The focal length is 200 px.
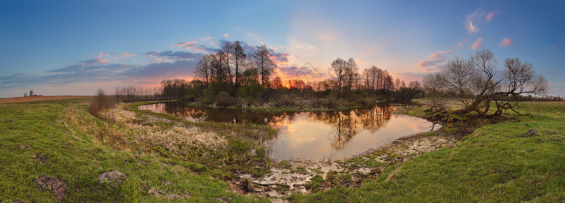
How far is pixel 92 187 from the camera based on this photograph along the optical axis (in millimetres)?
5355

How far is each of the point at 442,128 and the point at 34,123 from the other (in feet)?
90.0

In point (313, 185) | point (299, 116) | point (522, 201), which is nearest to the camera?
point (522, 201)

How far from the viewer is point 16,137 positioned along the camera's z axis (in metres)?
7.04

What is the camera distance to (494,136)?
10.4 meters

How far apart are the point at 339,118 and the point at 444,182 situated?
20.7 m

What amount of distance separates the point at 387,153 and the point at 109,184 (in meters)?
12.4

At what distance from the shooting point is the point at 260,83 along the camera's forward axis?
45.5 m

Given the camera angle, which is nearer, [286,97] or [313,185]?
[313,185]

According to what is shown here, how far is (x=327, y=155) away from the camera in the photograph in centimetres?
1160

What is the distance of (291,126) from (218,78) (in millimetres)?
34373

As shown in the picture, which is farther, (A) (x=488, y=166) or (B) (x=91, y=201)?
(A) (x=488, y=166)

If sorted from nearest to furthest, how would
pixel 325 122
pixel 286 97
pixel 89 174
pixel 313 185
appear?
pixel 89 174 < pixel 313 185 < pixel 325 122 < pixel 286 97

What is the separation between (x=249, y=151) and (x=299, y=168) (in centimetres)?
378

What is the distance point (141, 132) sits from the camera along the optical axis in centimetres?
1337

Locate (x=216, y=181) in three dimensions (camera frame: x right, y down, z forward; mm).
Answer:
(-2547, 3079, 7539)

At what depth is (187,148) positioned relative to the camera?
10945mm

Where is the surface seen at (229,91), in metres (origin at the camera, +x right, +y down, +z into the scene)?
(-12.85, -2.39, 47.81)

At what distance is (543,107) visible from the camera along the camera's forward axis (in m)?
27.0

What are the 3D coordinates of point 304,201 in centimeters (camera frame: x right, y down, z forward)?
(73, 328, 642)

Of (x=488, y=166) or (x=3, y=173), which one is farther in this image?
(x=488, y=166)

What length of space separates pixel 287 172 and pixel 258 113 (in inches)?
922

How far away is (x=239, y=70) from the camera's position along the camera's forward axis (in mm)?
46031
